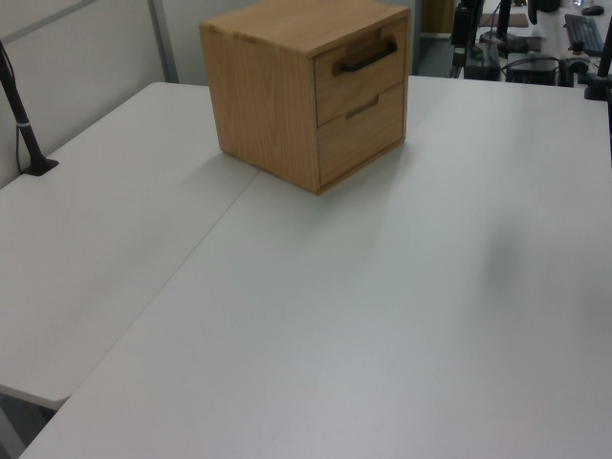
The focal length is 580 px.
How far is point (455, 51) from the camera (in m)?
0.978
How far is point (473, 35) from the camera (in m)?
1.051
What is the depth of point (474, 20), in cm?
96.0
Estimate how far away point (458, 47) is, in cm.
97.1
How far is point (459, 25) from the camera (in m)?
0.936
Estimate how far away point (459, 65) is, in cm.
99.8
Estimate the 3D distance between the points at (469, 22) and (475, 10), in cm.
4.9
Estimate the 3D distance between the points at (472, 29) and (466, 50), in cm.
3.5
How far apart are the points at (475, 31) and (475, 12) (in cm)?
8.8
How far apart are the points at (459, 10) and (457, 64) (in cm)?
9.5
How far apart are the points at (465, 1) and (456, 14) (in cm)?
3.3
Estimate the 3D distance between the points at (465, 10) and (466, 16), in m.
0.009
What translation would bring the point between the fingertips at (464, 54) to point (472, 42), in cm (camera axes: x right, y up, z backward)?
2.2, 3.0, -2.4
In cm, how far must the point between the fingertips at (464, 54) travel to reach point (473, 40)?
4.5
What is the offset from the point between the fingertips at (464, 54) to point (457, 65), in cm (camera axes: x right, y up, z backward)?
-2.1, -2.8, 3.5
